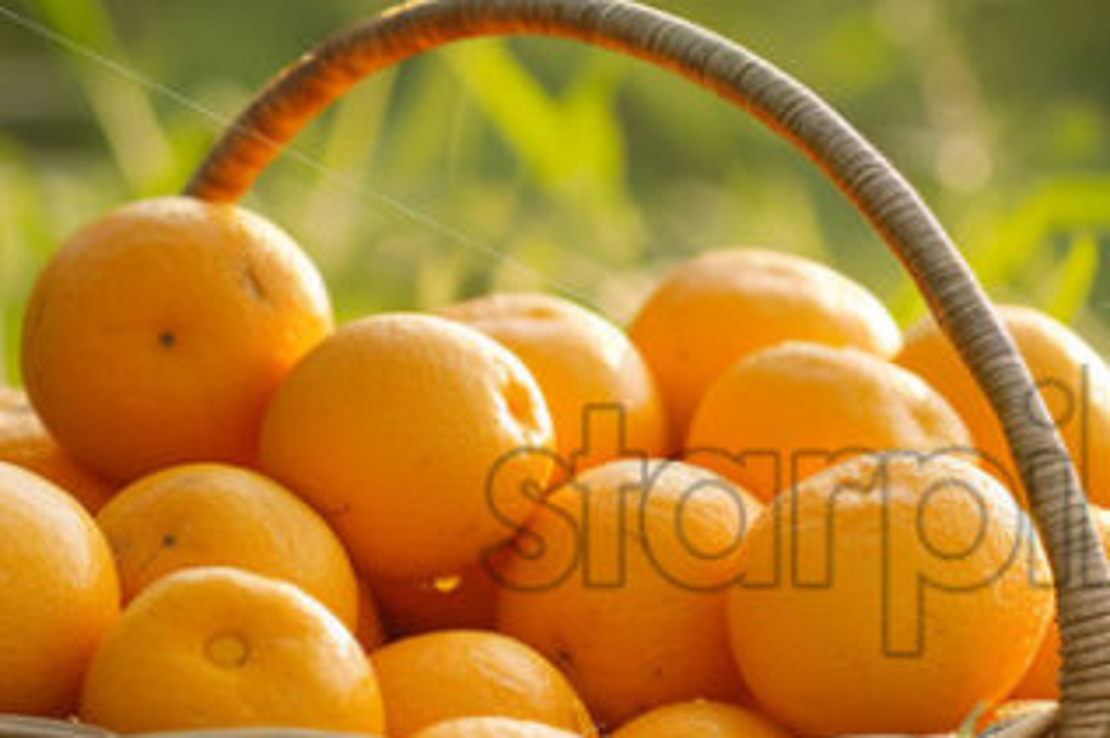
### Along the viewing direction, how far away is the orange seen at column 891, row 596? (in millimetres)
614 millimetres, roughly.

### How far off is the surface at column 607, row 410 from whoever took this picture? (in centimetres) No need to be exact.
The surface at column 607, row 410 sits about 73 centimetres away.

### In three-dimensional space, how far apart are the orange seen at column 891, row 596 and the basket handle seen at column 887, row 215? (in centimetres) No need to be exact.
Just about 9 centimetres.

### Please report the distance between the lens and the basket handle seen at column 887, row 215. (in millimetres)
Estimated at 617 millimetres.

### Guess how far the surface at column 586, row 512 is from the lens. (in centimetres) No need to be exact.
Roughly 67 centimetres from the viewpoint.

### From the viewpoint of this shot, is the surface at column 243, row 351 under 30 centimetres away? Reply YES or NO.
NO.

